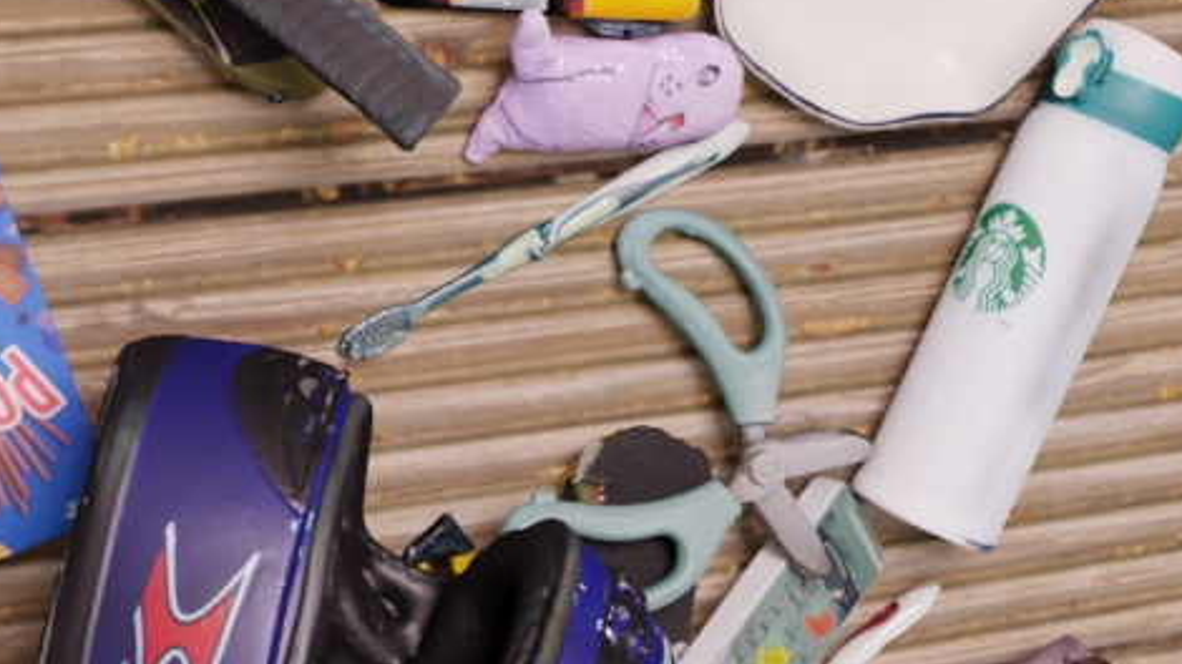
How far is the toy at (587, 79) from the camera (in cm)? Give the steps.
Edges: (478, 117), (741, 102)
Actual size: about 10.3 cm
Apparent size = sqrt((741 - 478)^2 + (117 - 102)^2) = 263 px
Focal length: about 2310 px
Depth = focal length * actual size / apparent size = 2310 * 10.3 / 263 = 90.5 cm
